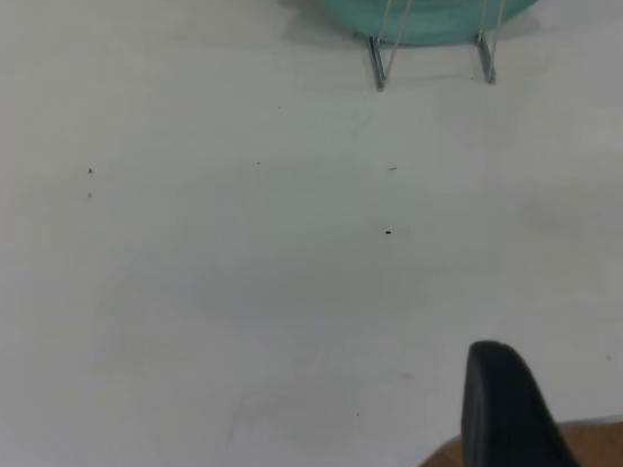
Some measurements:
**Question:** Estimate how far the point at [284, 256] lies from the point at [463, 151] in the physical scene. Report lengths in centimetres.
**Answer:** 16.2 cm

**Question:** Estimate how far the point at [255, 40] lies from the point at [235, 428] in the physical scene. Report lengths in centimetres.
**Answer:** 32.0 cm

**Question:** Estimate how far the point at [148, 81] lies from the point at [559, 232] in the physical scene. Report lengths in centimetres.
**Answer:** 33.2 cm

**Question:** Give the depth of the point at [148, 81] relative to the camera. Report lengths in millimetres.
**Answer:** 553 mm

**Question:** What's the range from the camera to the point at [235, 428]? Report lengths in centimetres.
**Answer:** 41.4 cm

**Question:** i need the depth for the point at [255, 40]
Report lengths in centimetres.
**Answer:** 57.7 cm

